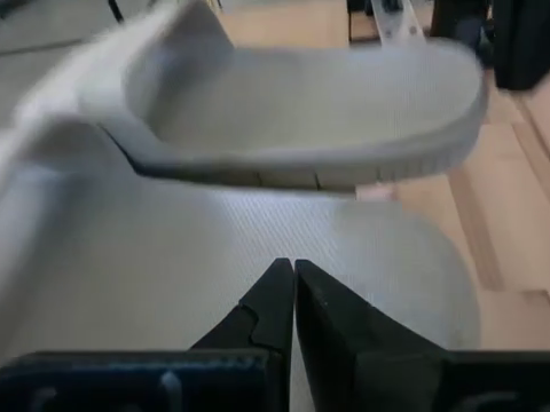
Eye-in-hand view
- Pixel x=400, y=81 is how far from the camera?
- 17.3 centimetres.
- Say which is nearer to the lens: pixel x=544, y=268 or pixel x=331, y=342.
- Pixel x=331, y=342.
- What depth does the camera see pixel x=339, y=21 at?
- 57.4 centimetres.
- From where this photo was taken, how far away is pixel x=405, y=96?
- 16.7 centimetres.
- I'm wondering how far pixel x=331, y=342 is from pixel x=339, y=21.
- 60.0 centimetres.
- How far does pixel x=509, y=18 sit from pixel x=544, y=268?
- 21.2 centimetres.
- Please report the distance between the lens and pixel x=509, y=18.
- 15.2 centimetres.
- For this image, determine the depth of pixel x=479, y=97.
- 15.3 centimetres.
